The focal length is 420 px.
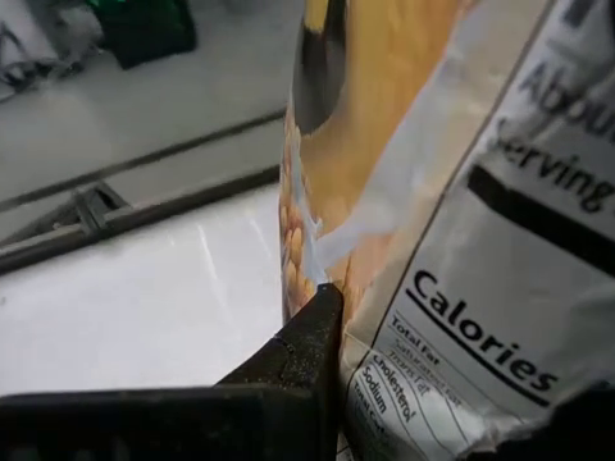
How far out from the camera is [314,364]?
0.219 ft

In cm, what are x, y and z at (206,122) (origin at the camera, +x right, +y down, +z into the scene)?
(-48.2, -52.6, 207.8)

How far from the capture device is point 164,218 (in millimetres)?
538

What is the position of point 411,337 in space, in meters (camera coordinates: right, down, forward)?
(0.017, 0.017, 0.064)

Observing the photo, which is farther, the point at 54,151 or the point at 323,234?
the point at 54,151

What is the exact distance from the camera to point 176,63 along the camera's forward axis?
2480mm

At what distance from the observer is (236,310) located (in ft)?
1.452

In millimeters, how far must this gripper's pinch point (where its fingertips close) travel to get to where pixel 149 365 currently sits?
369

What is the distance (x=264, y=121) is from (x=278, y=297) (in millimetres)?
1724

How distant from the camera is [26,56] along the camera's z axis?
2530mm

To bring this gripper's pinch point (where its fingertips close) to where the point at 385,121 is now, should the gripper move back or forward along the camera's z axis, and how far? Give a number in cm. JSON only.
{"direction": "back", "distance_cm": 3.0}

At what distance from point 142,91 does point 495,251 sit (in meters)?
2.542

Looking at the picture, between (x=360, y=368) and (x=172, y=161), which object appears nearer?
(x=360, y=368)

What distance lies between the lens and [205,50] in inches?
100.53

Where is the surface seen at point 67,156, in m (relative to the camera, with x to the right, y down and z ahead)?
(-1.090, -0.336, 2.005)

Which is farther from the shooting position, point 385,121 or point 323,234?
point 323,234

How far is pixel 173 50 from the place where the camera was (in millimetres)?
2540

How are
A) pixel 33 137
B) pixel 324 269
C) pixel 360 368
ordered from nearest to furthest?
pixel 360 368, pixel 324 269, pixel 33 137

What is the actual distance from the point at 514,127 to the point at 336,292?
2.36 inches

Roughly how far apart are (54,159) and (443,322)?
2.295m

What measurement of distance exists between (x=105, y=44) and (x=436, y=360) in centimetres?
292.4

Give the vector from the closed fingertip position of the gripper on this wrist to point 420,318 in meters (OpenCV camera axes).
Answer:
(-0.004, -0.007, -0.046)

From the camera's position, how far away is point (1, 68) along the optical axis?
2.532 metres

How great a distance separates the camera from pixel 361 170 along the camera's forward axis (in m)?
0.090

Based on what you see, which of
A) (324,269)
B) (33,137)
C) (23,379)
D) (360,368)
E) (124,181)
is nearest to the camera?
(360,368)

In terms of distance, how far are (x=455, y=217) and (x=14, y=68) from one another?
313.4 centimetres

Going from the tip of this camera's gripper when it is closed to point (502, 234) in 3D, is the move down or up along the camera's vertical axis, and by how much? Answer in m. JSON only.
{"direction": "up", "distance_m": 0.020}
